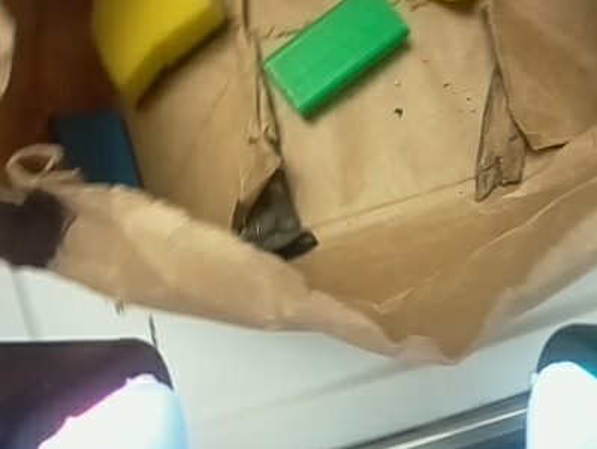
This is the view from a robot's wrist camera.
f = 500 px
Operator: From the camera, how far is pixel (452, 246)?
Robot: The depth is 20.2 centimeters.
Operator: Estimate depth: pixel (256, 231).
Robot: 21.8 centimeters from the camera.
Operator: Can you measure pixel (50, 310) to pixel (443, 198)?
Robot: Approximately 19.3 centimeters.
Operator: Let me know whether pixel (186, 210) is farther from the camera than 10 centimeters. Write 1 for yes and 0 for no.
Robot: 1
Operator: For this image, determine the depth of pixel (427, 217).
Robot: It's roughly 21.4 centimeters from the lens.
